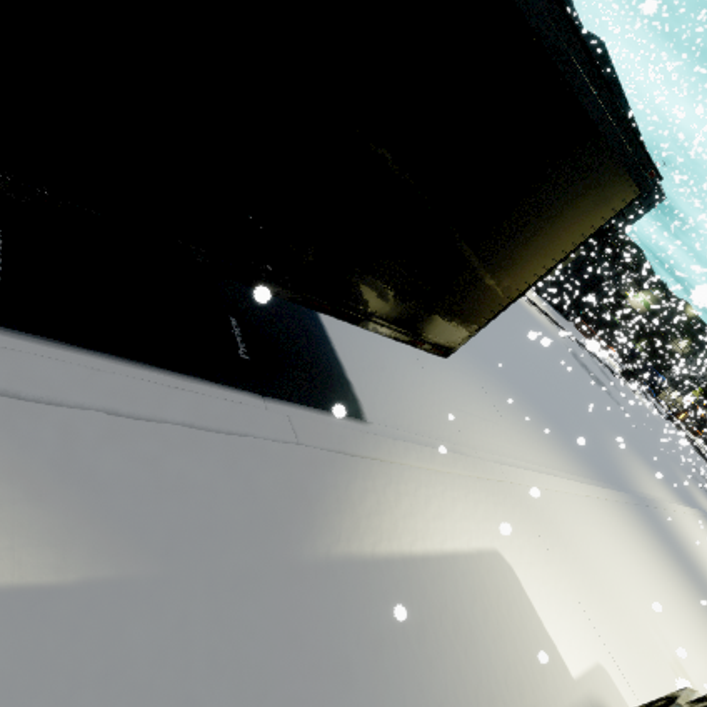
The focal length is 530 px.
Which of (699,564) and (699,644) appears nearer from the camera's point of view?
(699,644)

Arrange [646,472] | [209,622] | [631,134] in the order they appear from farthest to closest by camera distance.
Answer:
[646,472]
[631,134]
[209,622]

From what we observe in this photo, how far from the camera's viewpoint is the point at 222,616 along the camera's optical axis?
3.33 m

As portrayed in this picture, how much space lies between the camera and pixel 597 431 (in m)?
21.8

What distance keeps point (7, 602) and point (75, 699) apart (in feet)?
1.77

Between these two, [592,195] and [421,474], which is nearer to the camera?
[592,195]

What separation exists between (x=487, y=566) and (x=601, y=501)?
7.86 meters

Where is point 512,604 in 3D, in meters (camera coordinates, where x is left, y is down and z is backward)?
(-1.79, 2.82, -6.33)

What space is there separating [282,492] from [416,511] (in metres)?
2.05

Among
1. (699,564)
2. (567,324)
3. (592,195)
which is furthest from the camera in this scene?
(567,324)

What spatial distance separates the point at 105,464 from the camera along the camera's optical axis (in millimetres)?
3349

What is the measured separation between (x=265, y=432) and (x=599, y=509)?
33.4 ft

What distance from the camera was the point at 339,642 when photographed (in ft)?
12.9

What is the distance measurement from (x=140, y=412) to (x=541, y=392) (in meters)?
16.2

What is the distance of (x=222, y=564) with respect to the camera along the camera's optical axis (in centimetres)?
357

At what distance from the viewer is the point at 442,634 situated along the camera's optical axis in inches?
195

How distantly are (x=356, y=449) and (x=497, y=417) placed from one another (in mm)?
7032

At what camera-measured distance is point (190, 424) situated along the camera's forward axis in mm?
4110

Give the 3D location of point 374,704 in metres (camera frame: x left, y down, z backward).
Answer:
(-0.13, 2.39, -3.83)

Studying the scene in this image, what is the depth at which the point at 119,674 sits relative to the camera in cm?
267

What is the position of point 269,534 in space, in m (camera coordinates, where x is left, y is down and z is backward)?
(0.64, 1.34, -4.06)

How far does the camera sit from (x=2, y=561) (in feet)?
8.42

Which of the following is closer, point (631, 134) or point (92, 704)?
point (92, 704)
